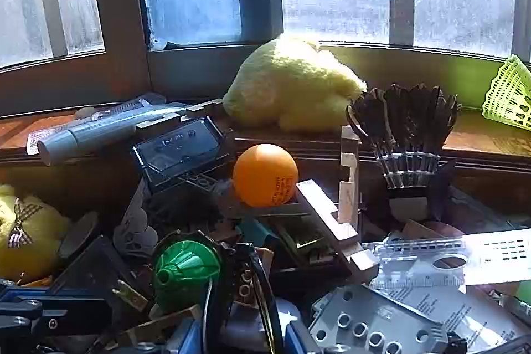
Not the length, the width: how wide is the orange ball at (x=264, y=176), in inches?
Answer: 1.6
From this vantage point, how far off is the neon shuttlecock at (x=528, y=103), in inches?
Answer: 9.9
